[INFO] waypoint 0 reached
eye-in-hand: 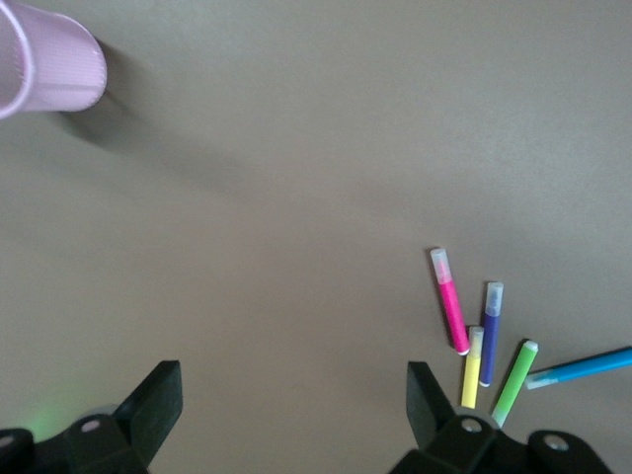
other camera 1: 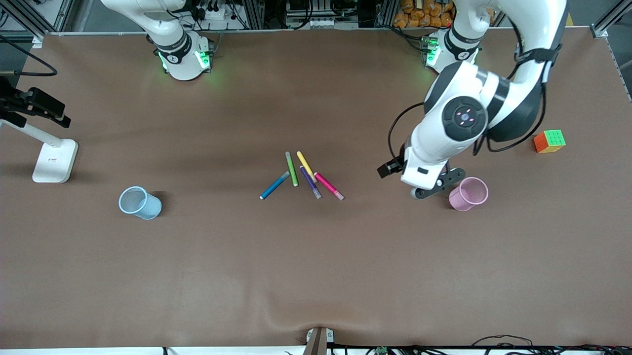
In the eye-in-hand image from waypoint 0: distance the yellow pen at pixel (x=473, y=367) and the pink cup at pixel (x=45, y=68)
19.4 in.
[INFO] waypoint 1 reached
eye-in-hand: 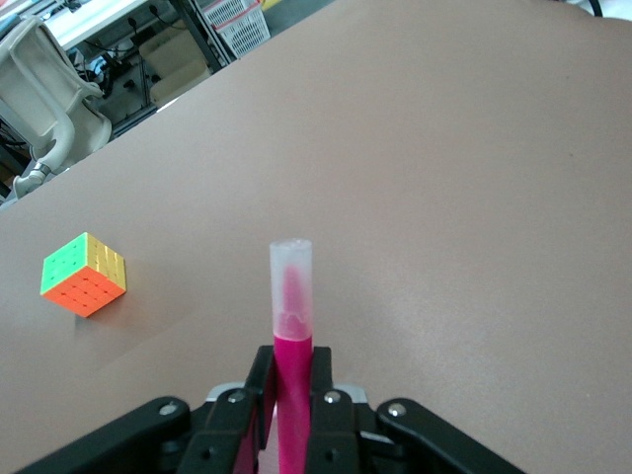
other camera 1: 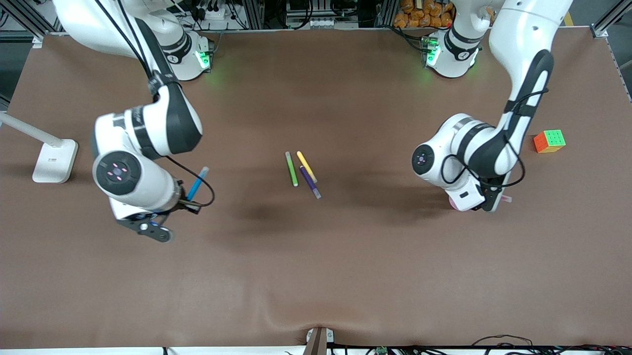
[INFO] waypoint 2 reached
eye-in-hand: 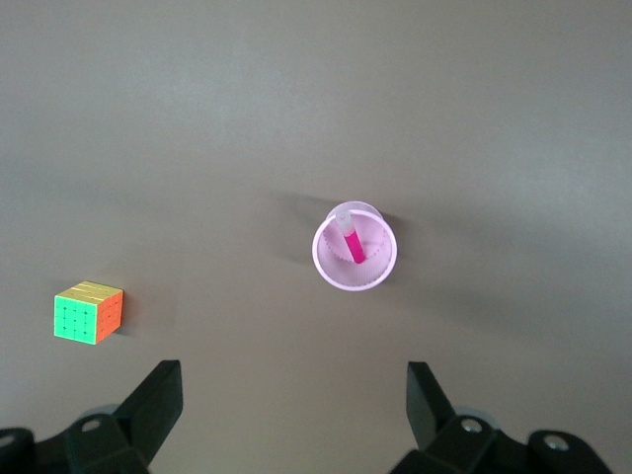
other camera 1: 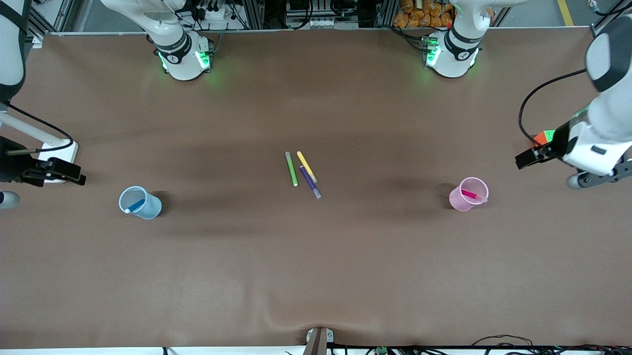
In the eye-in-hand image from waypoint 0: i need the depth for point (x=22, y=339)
18.0 in.
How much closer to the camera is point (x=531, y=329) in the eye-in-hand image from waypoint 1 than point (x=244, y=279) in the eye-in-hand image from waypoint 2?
10.6 in.
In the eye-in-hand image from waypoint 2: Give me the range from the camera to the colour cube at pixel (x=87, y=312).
19.6 in.
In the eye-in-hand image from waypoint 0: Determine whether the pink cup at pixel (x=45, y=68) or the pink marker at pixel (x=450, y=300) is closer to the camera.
The pink cup.
